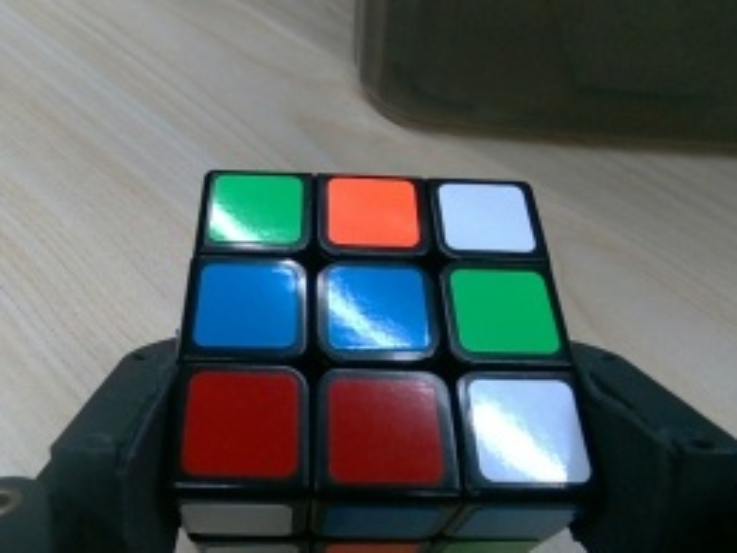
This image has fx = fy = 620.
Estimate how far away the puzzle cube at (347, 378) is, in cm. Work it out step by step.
Real size ≈ 5.2 cm
Opposite edges: (178, 374), (575, 385)
Size in the image = sqrt((575 - 178)^2 + (385 - 374)^2) = 397 px
Depth = focal length * real size / size in the image = 620 * 5.2 / 397 = 8.1 cm
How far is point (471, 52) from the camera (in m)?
0.177
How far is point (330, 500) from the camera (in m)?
0.073
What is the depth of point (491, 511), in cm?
7.5
